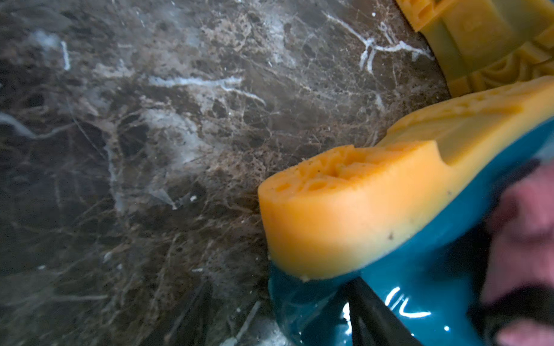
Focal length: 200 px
Estimate the camera's range to the spot at pixel x=486, y=37.
The camera is 6.5 inches from the spot at pixel x=486, y=37.
Estimate the camera's range to the spot at pixel x=207, y=105.
4.3 inches.
how far away is the spot at pixel x=60, y=214 from the camera in this shot
The spot at pixel x=60, y=214 sits about 3.2 inches away.
When you look at this photo, can you tell me which of the two, the spot at pixel x=280, y=151 or the spot at pixel x=47, y=267, is positioned farther away from the camera that took it?
Farther: the spot at pixel x=280, y=151
Between the spot at pixel x=379, y=329 and the spot at pixel x=240, y=128, which is further from where the shot was taken?
The more distant is the spot at pixel x=240, y=128.
What distance separates the spot at pixel x=379, y=329 from the spot at pixel x=486, y=37?
About 9.0 inches.
Taking depth into account, what's the distance between the spot at pixel x=280, y=151 and the spot at pixel x=240, y=128?
Roughly 1.1 inches in a straight line.
